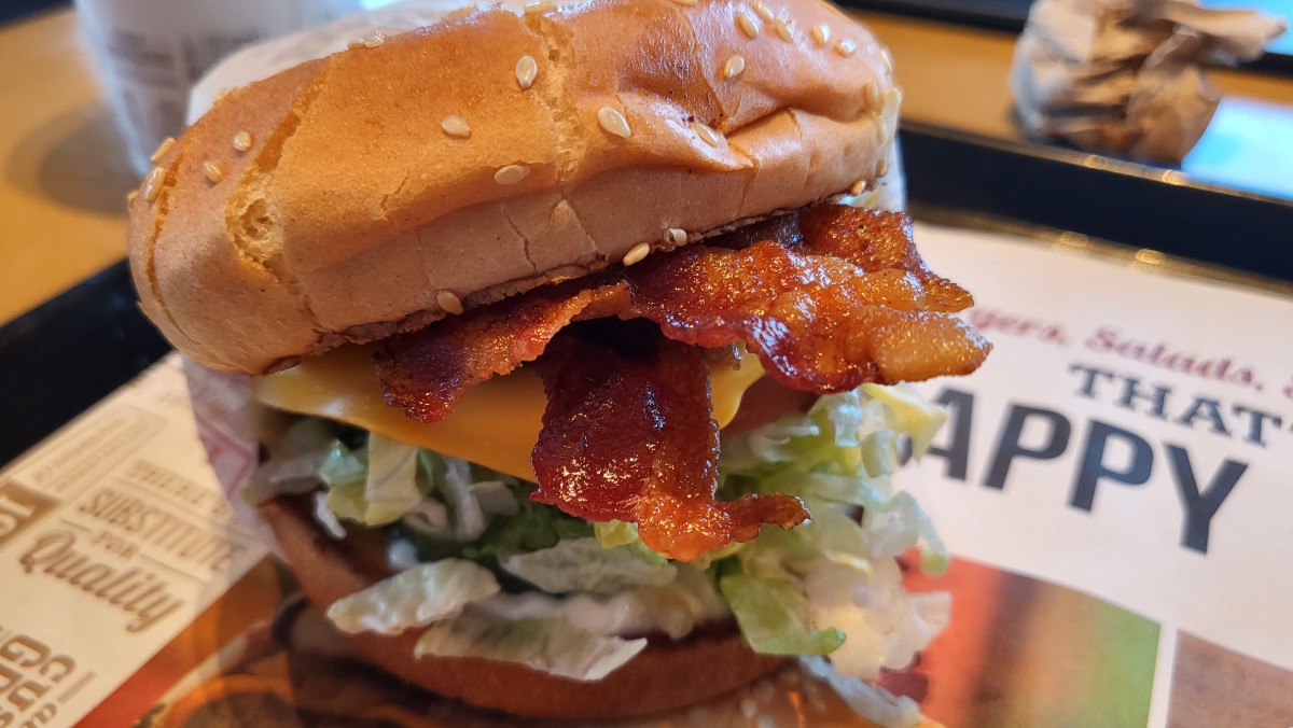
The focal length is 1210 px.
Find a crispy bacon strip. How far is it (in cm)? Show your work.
Location: (724, 298)
Opposite edges: (383, 350), (968, 294)
Size in the image = √((968 - 383)² + (350 - 294)²) = 588 px
Real size ≈ 7.5 cm
Distance from the camera = focal length × real size / size in the image = 1210 × 7.5 / 588 = 15.4 cm
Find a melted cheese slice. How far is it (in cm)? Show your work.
Location: (473, 420)
Opposite edges: (256, 397), (733, 413)
Size in the image = √((733 - 256)² + (413 - 397)²) = 477 px
Real size ≈ 6.8 cm
Distance from the camera = focal length × real size / size in the image = 1210 × 6.8 / 477 = 17.2 cm
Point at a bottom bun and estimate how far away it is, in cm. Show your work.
Location: (512, 682)
Opposite edges: (283, 554), (764, 674)
Size in the image = √((764 - 283)² + (674 - 554)²) = 496 px
Real size ≈ 7.6 cm
Distance from the camera = focal length × real size / size in the image = 1210 × 7.6 / 496 = 18.5 cm
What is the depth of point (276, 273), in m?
0.146
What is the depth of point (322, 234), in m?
0.142
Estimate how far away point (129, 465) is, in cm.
22.6
